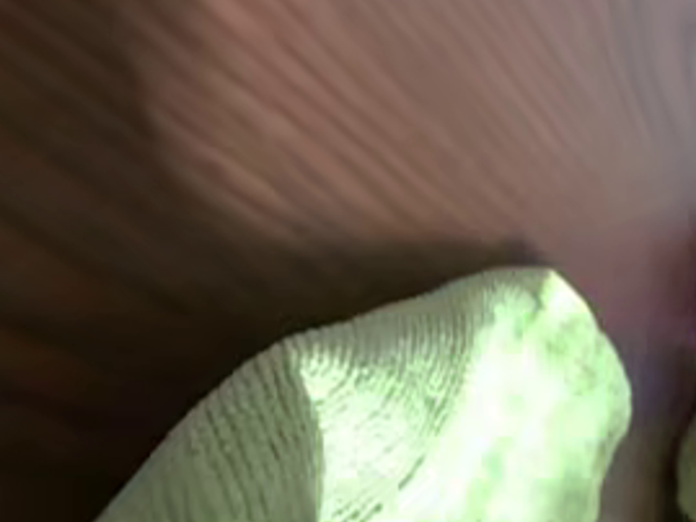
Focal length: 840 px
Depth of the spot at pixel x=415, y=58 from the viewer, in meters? 0.190 m.
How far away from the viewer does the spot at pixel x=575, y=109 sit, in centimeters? 27.5 cm.
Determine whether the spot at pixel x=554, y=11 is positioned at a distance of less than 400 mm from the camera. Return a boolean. True
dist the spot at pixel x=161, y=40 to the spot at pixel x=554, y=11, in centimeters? 15.2 cm.
